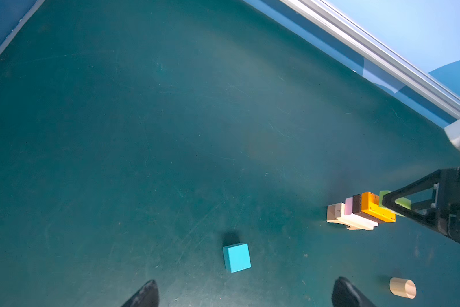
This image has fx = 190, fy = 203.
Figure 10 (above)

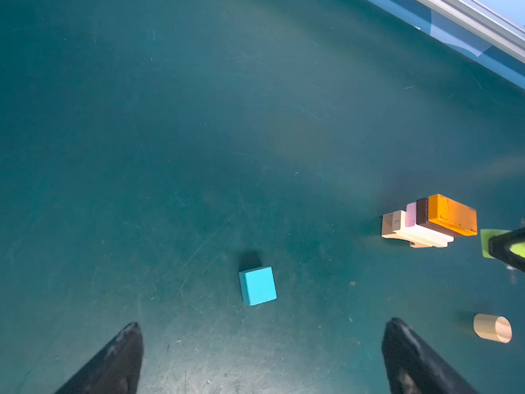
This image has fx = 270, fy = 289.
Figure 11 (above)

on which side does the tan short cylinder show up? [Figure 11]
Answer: right
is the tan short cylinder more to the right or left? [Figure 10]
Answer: right
